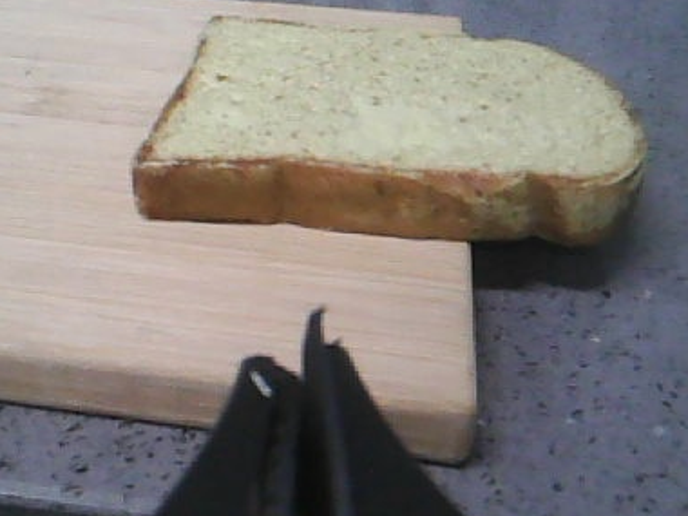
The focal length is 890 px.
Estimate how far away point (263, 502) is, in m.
0.08
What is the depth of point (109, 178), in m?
0.27
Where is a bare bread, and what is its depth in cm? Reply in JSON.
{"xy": [391, 133], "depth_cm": 25.6}
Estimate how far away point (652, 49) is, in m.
0.41
